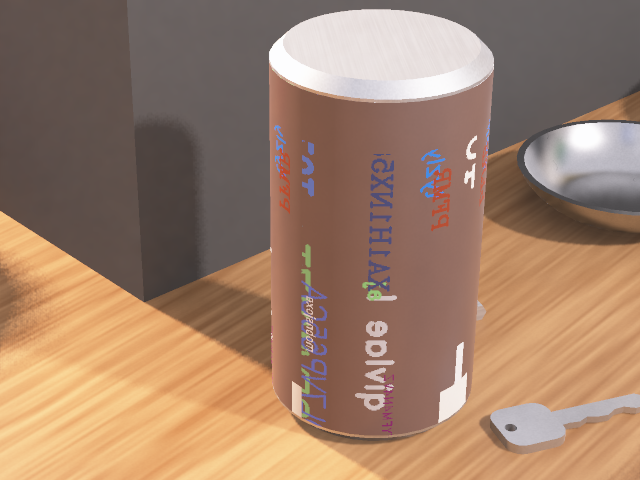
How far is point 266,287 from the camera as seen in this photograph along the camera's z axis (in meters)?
0.54

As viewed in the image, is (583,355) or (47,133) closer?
(583,355)

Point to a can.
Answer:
[376,218]

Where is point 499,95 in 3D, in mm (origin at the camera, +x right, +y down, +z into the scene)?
(78, -63, 636)

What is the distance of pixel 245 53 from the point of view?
1.717 ft

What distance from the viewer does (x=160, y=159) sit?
514 mm

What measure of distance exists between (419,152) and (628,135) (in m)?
0.24

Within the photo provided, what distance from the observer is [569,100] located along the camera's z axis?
675 millimetres

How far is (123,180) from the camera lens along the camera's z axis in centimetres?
51.6

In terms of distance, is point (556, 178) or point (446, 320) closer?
point (446, 320)

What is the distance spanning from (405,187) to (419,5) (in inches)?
7.21

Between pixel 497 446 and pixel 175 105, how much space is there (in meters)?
0.16

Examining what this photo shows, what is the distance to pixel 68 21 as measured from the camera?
50.9 centimetres

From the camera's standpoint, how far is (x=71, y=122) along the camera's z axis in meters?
0.53

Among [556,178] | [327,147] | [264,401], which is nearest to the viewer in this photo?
[327,147]

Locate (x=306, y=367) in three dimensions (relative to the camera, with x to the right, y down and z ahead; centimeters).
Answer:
(-0.4, 3.9, 45.2)

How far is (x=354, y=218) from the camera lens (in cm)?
41.9

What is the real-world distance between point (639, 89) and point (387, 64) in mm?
331
